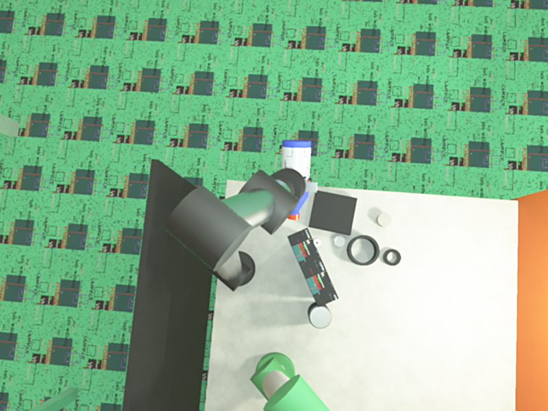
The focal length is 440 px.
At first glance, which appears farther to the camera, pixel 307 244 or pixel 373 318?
pixel 373 318

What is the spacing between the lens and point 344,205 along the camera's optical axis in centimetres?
135.9

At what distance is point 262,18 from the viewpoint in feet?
7.682

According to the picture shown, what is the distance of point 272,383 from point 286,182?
1.559 feet

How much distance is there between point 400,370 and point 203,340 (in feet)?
3.470

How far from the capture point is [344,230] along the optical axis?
1.349 m

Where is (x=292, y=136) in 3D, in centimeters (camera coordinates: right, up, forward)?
(9.3, 35.4, 225.2)

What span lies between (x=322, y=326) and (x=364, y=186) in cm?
111.0

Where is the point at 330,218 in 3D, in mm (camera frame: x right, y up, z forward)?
(175, -41, 1356)

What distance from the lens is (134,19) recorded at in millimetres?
2377

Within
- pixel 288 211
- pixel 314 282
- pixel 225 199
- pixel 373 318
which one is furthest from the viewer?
pixel 373 318

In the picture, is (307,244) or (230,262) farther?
(307,244)

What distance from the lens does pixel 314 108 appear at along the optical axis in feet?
7.431

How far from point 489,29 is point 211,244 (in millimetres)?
2284

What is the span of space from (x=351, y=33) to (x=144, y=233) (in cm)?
165.9

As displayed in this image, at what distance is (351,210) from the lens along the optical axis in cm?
135.5

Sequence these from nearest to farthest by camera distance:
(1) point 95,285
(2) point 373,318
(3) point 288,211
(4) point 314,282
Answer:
(3) point 288,211 < (4) point 314,282 < (2) point 373,318 < (1) point 95,285

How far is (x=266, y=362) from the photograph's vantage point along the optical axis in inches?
49.95

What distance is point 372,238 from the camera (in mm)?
1329

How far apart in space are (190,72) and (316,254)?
157.7 centimetres

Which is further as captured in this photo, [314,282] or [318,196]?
[318,196]

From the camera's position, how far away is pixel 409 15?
2.302 meters

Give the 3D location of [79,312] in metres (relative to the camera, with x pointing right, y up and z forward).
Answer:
(-0.976, -0.533, 2.195)
